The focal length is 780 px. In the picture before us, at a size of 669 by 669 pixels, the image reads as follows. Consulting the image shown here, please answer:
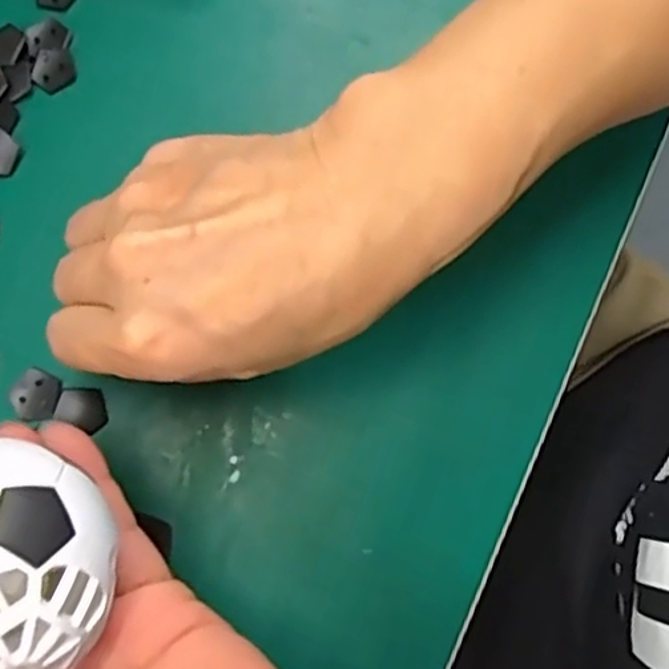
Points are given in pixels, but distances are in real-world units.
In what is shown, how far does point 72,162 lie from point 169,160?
0.338 feet

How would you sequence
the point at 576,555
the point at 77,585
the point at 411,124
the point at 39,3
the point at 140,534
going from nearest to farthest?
the point at 77,585, the point at 411,124, the point at 140,534, the point at 39,3, the point at 576,555

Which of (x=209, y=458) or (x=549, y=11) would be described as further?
(x=209, y=458)

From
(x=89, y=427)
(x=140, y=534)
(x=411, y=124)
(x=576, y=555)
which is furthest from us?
(x=576, y=555)

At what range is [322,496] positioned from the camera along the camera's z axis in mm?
287

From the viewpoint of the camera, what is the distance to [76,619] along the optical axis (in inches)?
7.27

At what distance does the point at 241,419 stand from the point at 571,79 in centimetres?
15.9

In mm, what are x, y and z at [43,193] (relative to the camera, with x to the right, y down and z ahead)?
(-118, -57, 304)

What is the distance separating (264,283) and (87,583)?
0.09 meters

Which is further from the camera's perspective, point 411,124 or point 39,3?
point 39,3

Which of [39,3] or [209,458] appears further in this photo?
[39,3]

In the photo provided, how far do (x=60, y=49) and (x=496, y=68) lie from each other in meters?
0.19

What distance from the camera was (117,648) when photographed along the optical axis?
214 mm

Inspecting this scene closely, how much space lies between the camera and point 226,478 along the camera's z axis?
28.1 cm

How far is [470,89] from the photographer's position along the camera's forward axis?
0.21m

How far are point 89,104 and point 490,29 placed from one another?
6.85 inches

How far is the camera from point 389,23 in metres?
0.32

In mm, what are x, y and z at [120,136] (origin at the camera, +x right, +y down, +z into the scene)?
(-88, -82, 312)

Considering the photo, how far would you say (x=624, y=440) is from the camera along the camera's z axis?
0.37 m

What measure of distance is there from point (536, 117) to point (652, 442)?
207 mm

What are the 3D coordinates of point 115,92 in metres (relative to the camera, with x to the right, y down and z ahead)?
(-0.091, -0.101, 0.313)

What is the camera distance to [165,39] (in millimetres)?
316

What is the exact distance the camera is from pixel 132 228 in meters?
0.21
